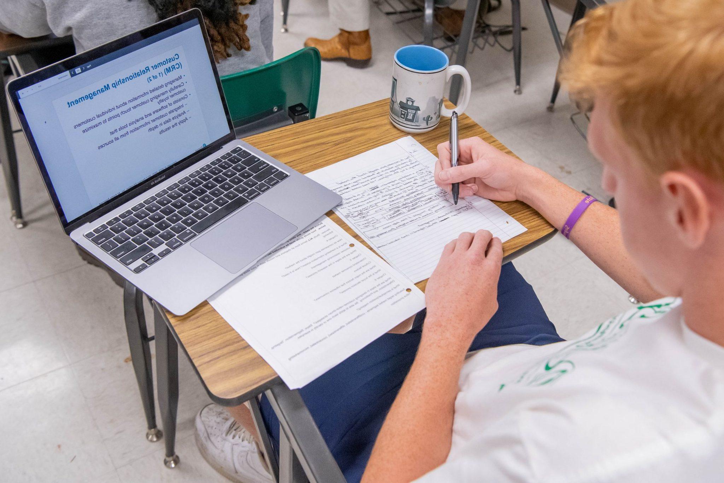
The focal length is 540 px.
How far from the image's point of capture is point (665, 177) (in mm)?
368

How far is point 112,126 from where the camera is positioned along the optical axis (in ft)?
2.40

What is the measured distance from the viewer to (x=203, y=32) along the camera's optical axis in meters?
0.79

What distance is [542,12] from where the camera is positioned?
120 inches

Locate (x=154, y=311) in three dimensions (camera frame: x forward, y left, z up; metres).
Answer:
(0.84, 0.33, -0.11)

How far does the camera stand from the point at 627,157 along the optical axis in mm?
411

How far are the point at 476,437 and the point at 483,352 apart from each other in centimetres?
22

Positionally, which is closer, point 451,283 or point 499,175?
point 451,283

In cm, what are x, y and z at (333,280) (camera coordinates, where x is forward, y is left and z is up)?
(71, 4, -5)

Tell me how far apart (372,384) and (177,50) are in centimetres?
57

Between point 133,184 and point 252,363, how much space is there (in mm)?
335

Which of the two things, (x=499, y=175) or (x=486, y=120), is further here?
(x=486, y=120)

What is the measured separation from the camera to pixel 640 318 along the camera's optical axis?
55cm

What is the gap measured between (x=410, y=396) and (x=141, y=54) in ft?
1.89

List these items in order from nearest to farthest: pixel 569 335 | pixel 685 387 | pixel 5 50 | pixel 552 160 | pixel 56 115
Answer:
pixel 685 387 → pixel 56 115 → pixel 5 50 → pixel 569 335 → pixel 552 160

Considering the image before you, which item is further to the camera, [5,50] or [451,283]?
[5,50]

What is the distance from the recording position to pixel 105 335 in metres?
1.49

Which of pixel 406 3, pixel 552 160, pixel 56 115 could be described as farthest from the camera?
pixel 406 3

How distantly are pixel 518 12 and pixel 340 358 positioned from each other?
2120 mm

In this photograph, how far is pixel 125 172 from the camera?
2.49 feet

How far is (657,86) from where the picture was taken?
0.35m

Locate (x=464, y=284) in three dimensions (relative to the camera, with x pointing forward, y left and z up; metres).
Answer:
(0.70, -0.13, -0.06)

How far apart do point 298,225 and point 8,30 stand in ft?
3.42
